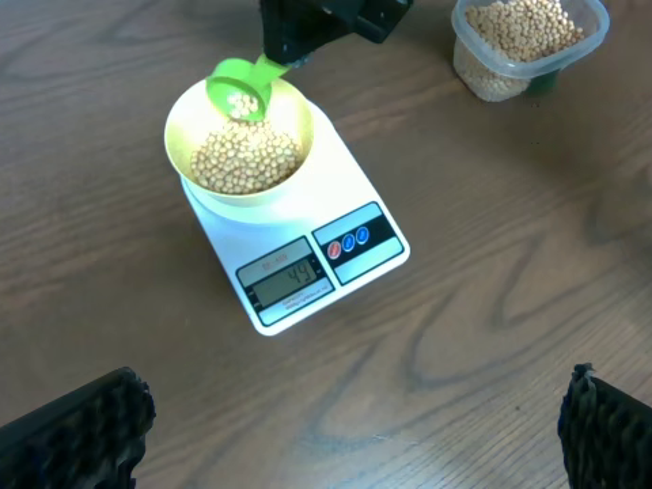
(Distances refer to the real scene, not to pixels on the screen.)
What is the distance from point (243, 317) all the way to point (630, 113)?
1.572 ft

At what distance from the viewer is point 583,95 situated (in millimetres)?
484

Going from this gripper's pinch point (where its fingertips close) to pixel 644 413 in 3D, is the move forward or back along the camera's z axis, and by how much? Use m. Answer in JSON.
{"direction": "back", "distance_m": 0.025}

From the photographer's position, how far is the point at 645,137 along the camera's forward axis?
464 mm

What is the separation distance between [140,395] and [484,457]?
1.067 ft

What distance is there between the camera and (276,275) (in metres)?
0.375

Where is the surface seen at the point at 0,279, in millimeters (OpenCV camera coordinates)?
(-271, 29, 388)

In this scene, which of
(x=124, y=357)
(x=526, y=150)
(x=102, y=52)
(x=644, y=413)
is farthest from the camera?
(x=102, y=52)

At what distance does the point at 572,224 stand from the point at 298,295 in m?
0.280

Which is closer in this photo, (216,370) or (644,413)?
(644,413)

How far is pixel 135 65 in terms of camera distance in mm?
478

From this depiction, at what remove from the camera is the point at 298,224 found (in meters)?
0.390

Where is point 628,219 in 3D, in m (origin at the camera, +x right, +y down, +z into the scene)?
(0.308, -0.026, 0.425)

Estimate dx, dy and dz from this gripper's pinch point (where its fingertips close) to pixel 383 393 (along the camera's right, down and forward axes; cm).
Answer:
(4.1, 8.8, 26.4)

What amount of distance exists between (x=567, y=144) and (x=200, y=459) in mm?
462

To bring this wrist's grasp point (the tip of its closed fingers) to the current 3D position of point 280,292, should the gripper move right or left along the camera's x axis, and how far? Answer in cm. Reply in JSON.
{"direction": "left", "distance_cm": 4.4}

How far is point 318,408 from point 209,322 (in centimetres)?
11.5

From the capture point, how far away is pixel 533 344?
376 mm

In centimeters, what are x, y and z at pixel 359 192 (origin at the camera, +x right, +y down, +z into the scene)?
(3.1, -4.8, 40.4)

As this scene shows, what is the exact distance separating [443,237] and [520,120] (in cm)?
17.3

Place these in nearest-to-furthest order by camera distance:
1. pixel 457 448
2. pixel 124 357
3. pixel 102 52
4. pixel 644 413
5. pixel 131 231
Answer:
pixel 644 413 < pixel 457 448 < pixel 124 357 < pixel 131 231 < pixel 102 52

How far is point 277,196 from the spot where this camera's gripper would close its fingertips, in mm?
277

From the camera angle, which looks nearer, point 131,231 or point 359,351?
point 359,351

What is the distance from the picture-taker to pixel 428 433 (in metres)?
0.347

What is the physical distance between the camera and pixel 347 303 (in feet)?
1.268

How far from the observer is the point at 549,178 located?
441 mm

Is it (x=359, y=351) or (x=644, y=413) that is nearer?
(x=644, y=413)
